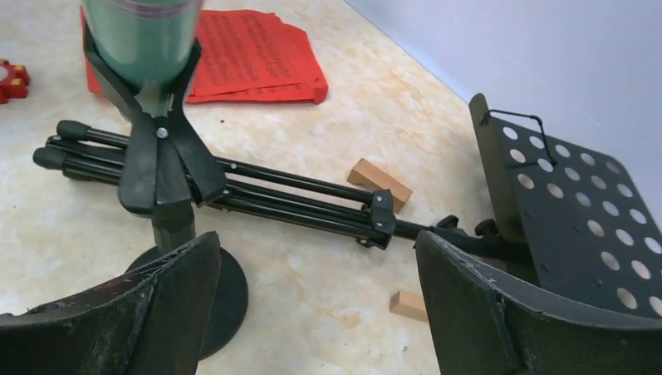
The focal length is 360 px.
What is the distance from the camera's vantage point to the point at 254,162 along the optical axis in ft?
1.40

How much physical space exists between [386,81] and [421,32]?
15.7 cm

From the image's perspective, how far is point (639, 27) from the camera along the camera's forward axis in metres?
0.46

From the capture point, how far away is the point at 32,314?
69 mm

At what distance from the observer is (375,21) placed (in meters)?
0.73

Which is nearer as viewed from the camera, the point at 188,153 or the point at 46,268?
the point at 188,153

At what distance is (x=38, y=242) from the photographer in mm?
310

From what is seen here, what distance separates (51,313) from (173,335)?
36 millimetres

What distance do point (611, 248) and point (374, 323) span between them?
29.4cm

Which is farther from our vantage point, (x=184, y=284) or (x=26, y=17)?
(x=26, y=17)

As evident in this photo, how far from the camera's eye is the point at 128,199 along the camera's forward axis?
132mm

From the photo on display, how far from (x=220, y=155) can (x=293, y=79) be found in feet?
0.56

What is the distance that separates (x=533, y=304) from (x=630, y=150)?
0.58m

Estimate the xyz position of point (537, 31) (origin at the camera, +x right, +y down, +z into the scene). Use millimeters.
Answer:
(311, -235, 539)

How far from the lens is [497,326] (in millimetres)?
80

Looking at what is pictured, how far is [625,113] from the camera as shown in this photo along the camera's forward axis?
0.50 meters

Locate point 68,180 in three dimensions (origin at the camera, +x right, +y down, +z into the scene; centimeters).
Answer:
(-26.1, -0.8, 35.1)

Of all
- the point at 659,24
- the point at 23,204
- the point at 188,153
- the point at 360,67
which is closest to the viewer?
the point at 188,153

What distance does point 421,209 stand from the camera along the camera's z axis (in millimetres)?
453

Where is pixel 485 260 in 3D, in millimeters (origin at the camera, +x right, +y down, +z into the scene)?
(175, 83, 406)

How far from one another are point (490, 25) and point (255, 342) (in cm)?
58.4

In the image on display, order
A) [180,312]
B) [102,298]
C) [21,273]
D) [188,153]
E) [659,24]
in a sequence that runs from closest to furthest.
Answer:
1. [102,298]
2. [180,312]
3. [188,153]
4. [21,273]
5. [659,24]

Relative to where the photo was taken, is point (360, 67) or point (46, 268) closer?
point (46, 268)
